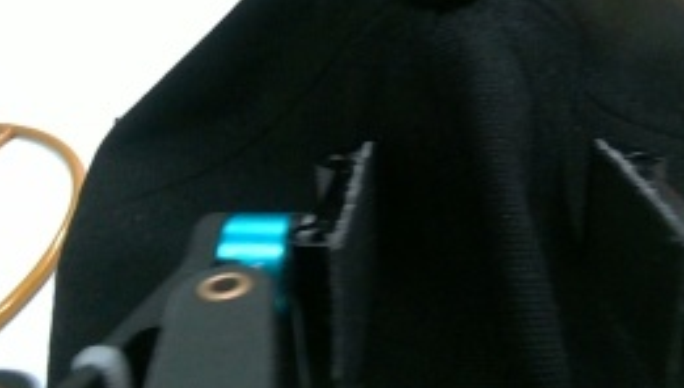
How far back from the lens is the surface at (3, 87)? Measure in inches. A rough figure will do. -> About 12in
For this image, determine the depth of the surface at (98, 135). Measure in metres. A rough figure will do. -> About 0.27m
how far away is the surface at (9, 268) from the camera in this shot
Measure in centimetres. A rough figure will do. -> About 21cm
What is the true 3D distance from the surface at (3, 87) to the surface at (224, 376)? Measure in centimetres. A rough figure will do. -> About 31cm
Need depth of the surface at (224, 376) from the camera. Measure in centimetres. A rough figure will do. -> About 6cm
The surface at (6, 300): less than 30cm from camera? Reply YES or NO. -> YES
